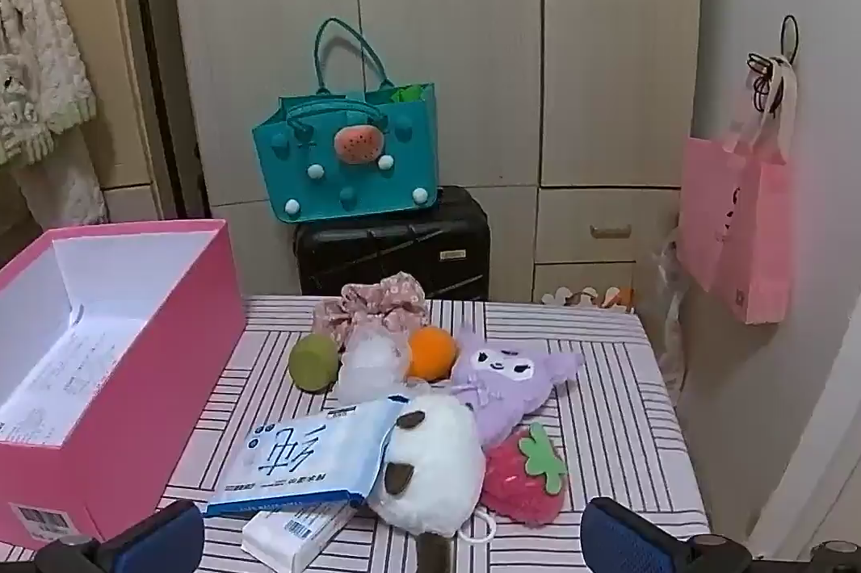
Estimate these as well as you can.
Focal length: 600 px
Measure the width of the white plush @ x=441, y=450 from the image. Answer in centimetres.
6.0 cm.
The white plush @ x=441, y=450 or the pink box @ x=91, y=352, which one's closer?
The white plush.
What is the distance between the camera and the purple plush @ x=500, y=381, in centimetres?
42.7 cm.
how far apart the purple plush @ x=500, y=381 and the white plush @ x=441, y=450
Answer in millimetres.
111 mm.
